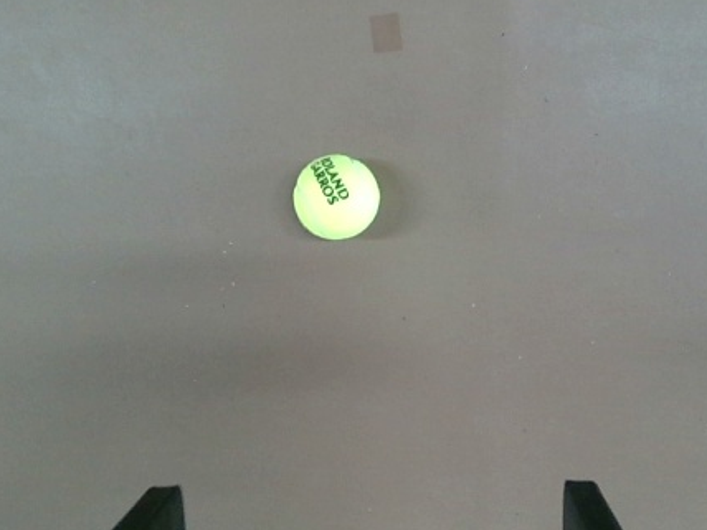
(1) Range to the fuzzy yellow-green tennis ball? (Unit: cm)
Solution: 48.4 centimeters.
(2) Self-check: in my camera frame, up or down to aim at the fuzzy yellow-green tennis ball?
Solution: Up.
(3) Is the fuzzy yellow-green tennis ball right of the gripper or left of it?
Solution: Left.
